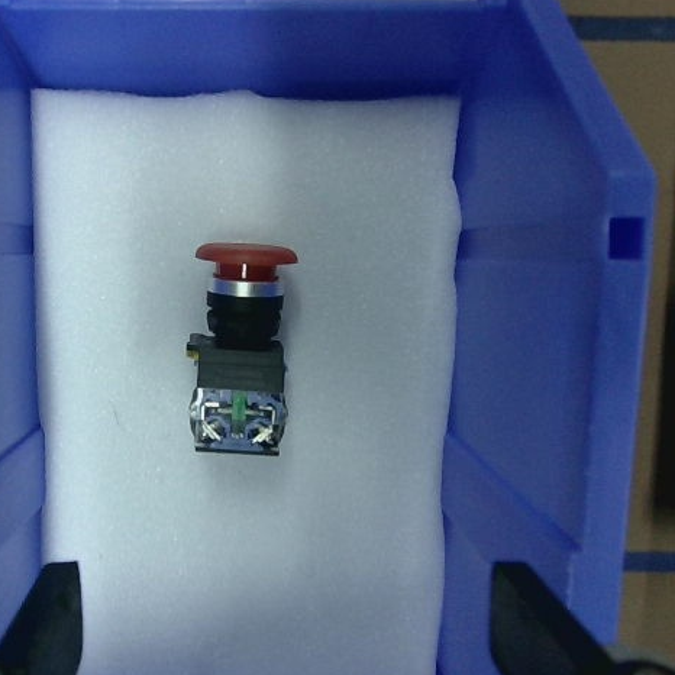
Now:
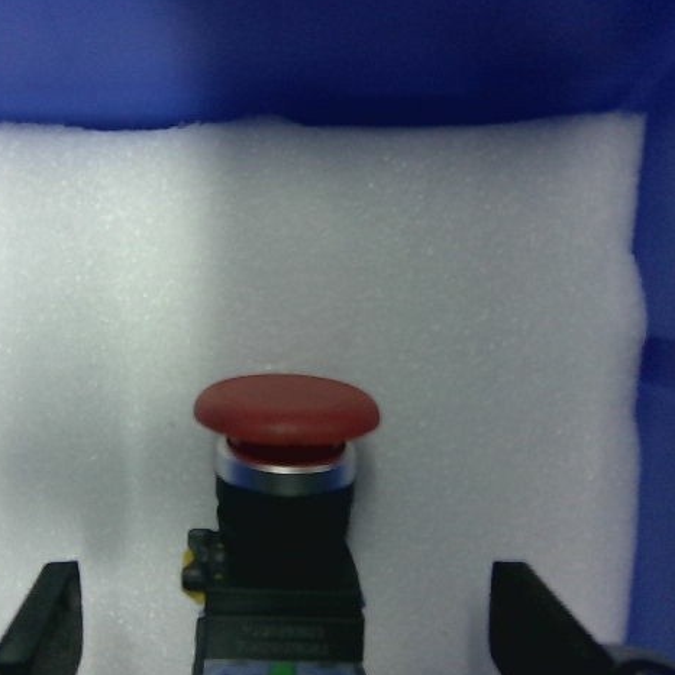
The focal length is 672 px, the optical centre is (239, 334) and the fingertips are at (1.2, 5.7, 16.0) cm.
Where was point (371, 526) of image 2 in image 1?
[297, 338]
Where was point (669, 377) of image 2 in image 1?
[474, 252]
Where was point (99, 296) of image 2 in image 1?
[142, 195]
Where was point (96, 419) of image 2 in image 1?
[138, 269]
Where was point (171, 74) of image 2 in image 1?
[188, 63]
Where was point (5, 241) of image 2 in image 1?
[89, 161]
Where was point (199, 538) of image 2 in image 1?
[195, 337]
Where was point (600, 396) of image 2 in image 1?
[433, 264]
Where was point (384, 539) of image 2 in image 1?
[304, 346]
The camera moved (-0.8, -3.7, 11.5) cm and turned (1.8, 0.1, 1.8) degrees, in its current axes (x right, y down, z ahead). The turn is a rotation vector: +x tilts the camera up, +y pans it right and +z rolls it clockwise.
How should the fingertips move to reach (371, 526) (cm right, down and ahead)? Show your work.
In image 1: (297, 338)
Lens distortion: small
Without the rotation = (297, 338) rotated by (-1.8, -0.1, -1.8) degrees = (296, 357)
Shift in y = 357 - 526 = -169 px
Pixels from centre = 357 - 334 = 23 px
Depth = (focal length · move down - pixels from centre · move ahead) / shift = (672 · (-3.7) - 23 · 11.5) / (-169) = (-2486.4 - 264.5) / (-169) = -2750.9 / (-169) = 16.3 cm
Right of the camera = (x - centre x) · depth / focal length = (371 - 239) · 16.3 / 672 = 3.2 cm
Down from the camera = (y - centre y) · depth / focal length = (526 - 334) · 16.3 / 672 = 4.7 cm
Offset = (right, down, depth) - fingertips = (3.2, 4.7, 16.3) - (1.2, 5.7, 16.0) = (2.0, -1.0, 0.3) cm
Between the fingers? maybe
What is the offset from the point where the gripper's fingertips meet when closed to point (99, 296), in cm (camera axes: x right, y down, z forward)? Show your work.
In image 1: (142, 195)
Lens distortion: small
Without the rotation = (142, 195) rotated by (-1.8, -0.1, -1.8) degrees = (137, 220)
Shift in y = 220 - 296 = -76 px
Pixels from centre = 220 - 334 = -114 px
Depth = (focal length · move down - pixels from centre · move ahead) / shift = (672 · (-3.7) - (-114) · 11.5) / (-76) = (-2486.4 - (-1311)) / (-76) = -1175.4 / (-76) = 15.5 cm
Right of the camera = (x - centre x) · depth / focal length = (99 - 239) · 15.5 / 672 = -3.2 cm
Down from the camera = (y - centre y) · depth / focal length = (296 - 334) · 15.5 / 672 = -0.9 cm
Offset = (right, down, depth) - fingertips = (-3.2, -0.9, 15.5) - (1.2, 5.7, 16.0) = (-4.4, -6.6, -0.5) cm
Between the fingers? no
